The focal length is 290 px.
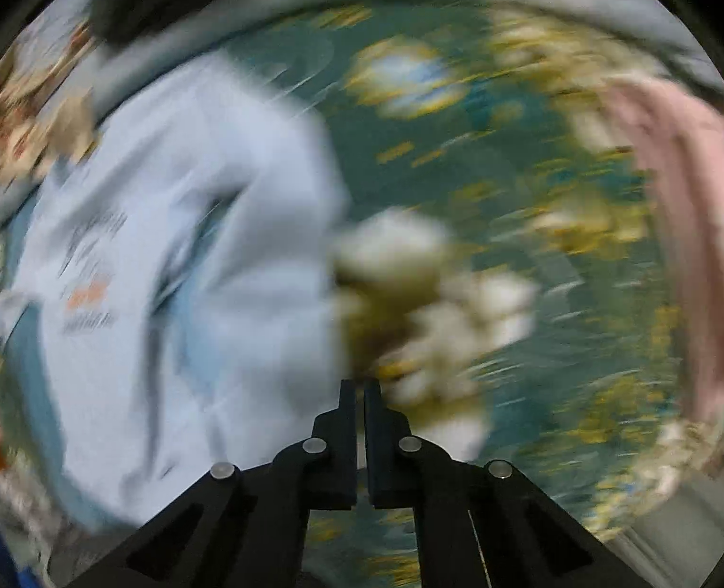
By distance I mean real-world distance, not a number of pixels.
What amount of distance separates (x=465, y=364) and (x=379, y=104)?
0.17m

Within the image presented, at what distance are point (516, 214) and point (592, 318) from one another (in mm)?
89

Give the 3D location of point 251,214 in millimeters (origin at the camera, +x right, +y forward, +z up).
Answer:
(-65, 161, 48)

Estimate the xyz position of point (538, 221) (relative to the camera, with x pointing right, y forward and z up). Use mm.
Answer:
(111, 156, 46)

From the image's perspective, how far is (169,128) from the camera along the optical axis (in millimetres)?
167

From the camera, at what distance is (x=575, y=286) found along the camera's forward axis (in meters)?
0.15

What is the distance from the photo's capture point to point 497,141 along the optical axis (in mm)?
159

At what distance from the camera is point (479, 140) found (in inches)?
6.27

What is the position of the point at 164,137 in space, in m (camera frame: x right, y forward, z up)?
(-0.154, 0.167, 0.126)

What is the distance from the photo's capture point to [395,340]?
15.7 centimetres

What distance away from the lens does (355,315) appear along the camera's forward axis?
159 millimetres

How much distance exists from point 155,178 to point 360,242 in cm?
16.4

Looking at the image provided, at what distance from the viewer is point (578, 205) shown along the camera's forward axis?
15.4 centimetres

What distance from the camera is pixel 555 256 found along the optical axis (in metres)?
0.15

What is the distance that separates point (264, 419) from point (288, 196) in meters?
0.13

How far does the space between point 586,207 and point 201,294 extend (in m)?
0.26

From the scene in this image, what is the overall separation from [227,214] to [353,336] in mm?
106

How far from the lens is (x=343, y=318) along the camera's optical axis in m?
0.16
